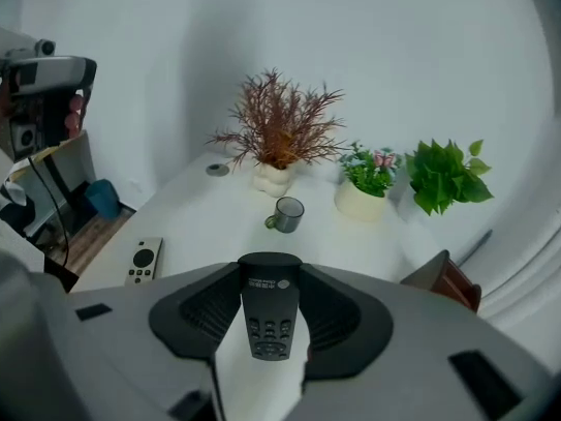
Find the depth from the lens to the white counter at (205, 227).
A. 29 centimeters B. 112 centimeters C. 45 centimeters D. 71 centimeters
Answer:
A. 29 centimeters
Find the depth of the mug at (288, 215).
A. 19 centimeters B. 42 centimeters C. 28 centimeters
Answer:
C. 28 centimeters
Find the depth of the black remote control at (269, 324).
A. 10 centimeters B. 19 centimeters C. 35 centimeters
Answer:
A. 10 centimeters
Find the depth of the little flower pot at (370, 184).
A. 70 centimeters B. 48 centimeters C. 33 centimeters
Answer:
C. 33 centimeters
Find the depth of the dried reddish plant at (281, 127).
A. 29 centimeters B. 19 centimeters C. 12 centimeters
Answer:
A. 29 centimeters
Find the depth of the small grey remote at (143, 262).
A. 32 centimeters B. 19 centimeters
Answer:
B. 19 centimeters
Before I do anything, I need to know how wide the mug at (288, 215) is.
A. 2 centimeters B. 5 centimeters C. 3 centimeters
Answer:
B. 5 centimeters
